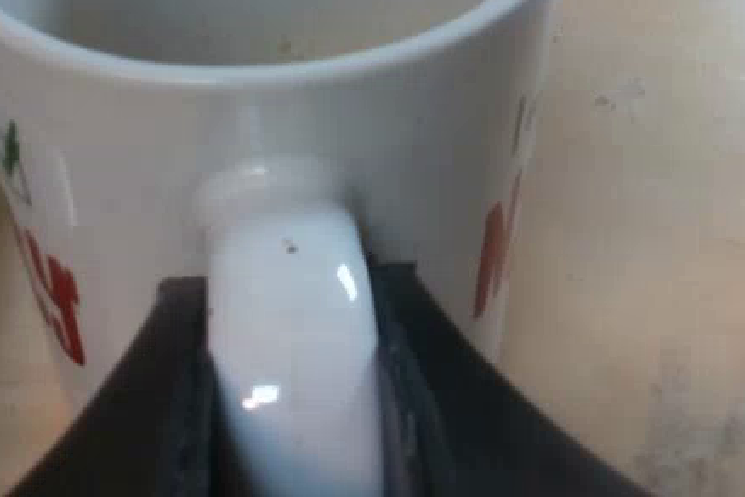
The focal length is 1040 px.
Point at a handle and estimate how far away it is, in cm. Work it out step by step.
Location: (291, 324)
Edges: (207, 335), (375, 325)
Span in the image = sqrt((375 - 207)**2 + (335 - 325)**2) = 168 px
True span ~ 1.5 cm
Distance = focal length * true span / span in the image = 1040 * 1.5 / 168 = 9.3 cm
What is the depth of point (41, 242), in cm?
13.9
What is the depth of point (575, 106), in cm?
26.1
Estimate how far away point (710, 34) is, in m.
0.272
